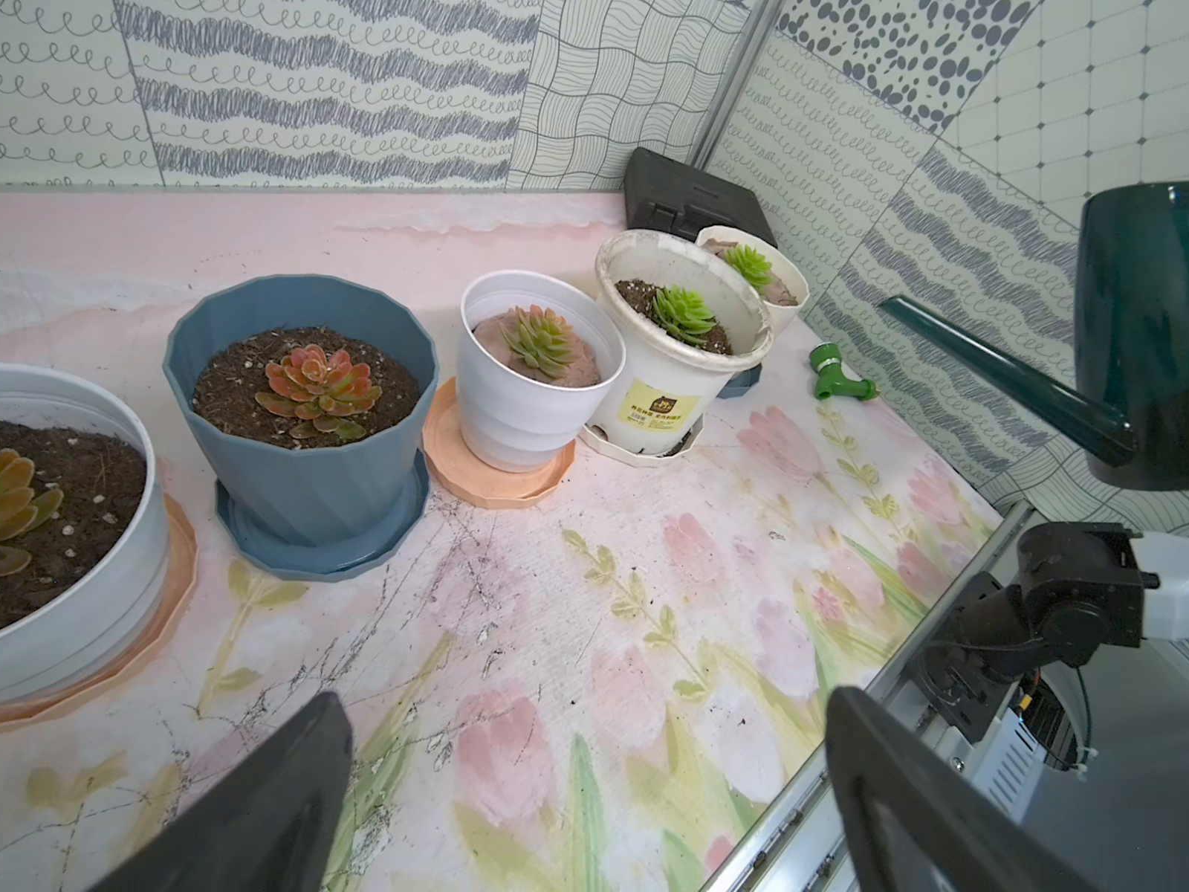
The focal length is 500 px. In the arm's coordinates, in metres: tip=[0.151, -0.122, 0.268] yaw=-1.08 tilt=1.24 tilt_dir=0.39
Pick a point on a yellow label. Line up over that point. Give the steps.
Yellow label: at (654, 410)
Going straight down, the gripper lands at: (453, 860)
Gap right in the image ≈ 0.114 m
Gap up in the image ≈ 0.289 m
Image right, in the arm's axes = (cos(yaw), sin(yaw)) = (cos(-1.08), sin(-1.08)) = (0.471, -0.882)
Image up, in the arm's axes = (-sin(yaw), cos(yaw)) = (0.882, 0.471)
Move = gap right × image right + gap up × image up = 0.114 × (0.471, -0.882) + 0.289 × (0.882, 0.471) = (0.309, 0.036) m
Target = tip + move = (0.151, -0.122) + (0.309, 0.036) = (0.460, -0.086) m
Distance to move = √(0.309² + 0.036²) = 0.311 m
Lined up to begin with (within 0.02 m)? 0.311 ≥ 0.02, so no
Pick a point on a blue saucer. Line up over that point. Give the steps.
Blue saucer: at (332, 562)
Going straight down, the gripper lands at: (453, 860)
Gap right in the image ≈ -0.109 m
Gap up in the image ≈ 0.144 m
Image right, in the arm's axes = (cos(yaw), sin(yaw)) = (cos(-1.08), sin(-1.08)) = (0.471, -0.882)
Image up, in the arm's axes = (-sin(yaw), cos(yaw)) = (0.882, 0.471)
Move = gap right × image right + gap up × image up = -0.109 × (0.471, -0.882) + 0.144 × (0.882, 0.471) = (0.076, 0.164) m
Target = tip + move = (0.151, -0.122) + (0.076, 0.164) = (0.227, 0.042) m
Distance to move = √(0.076² + 0.164²) = 0.181 m
Lined up to begin with (within 0.02 m)? 0.181 ≥ 0.02, so no
